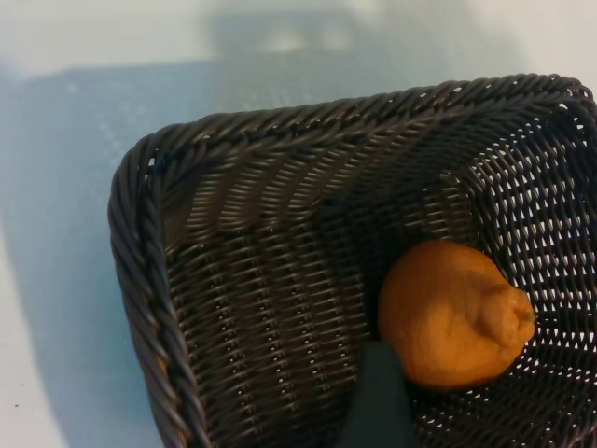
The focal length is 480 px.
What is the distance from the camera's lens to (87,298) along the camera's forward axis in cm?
19.8

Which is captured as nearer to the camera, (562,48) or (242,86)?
(242,86)

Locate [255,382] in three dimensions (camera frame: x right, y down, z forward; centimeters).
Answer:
(-2.1, 7.3, 20.8)

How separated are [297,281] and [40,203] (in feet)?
0.362

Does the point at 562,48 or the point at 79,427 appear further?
the point at 562,48

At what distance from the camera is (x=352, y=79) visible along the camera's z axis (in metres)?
0.252

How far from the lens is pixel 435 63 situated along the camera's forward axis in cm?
27.6

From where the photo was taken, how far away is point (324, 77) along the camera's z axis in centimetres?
24.6

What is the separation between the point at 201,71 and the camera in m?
0.220

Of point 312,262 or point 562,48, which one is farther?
point 562,48

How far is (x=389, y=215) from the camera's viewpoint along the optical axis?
24.5cm

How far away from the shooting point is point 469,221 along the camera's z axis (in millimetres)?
270

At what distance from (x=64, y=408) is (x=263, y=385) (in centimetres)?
7.9

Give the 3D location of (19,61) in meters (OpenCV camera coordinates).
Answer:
(-0.111, -0.059, 0.190)

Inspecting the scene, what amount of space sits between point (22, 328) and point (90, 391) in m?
0.037

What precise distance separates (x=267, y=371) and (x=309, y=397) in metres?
0.025

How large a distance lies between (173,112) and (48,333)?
104 mm

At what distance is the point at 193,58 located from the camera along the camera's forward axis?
8.59 inches

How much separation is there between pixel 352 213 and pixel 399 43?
0.102 meters

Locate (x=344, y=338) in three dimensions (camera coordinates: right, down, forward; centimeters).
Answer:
(1.9, 6.0, 22.9)

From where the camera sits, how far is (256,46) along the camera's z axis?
0.231 m
